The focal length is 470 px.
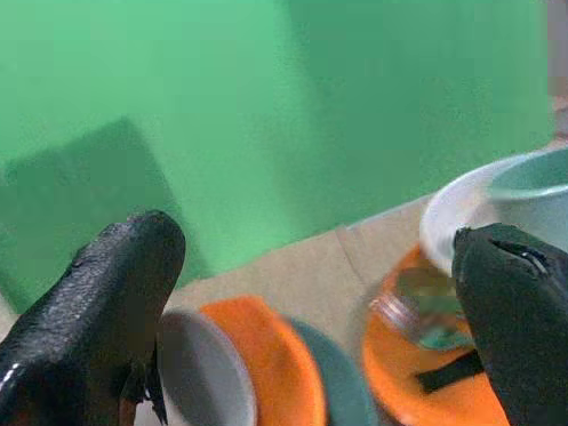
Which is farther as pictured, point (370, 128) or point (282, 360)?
point (370, 128)

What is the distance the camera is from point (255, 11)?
38.1 cm

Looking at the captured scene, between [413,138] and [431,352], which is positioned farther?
[413,138]

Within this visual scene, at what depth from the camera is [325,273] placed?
0.427 m

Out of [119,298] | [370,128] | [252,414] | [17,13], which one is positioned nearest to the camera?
[119,298]

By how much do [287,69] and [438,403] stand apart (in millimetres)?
284

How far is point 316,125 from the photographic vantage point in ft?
1.410

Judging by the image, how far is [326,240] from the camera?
47.1 centimetres

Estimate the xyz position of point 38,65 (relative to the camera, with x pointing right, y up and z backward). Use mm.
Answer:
(-202, 121, -376)

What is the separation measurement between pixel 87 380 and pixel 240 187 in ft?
1.265

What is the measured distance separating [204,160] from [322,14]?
0.164m

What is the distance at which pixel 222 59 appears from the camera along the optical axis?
393 mm

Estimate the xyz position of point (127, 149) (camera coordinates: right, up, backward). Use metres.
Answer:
(-0.140, 0.057, -0.413)

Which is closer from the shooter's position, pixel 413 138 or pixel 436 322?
pixel 436 322

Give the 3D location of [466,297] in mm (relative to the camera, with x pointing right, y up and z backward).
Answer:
(38, -17, -97)

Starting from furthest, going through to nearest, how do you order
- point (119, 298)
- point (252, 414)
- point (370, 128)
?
point (370, 128) > point (252, 414) > point (119, 298)

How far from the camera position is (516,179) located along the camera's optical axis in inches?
12.20

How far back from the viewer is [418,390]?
27.4cm

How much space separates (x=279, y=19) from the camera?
1.266ft

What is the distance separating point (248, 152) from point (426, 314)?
0.698ft

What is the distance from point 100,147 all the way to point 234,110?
12.4cm

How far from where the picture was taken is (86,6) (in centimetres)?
36.3

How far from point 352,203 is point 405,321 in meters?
0.175
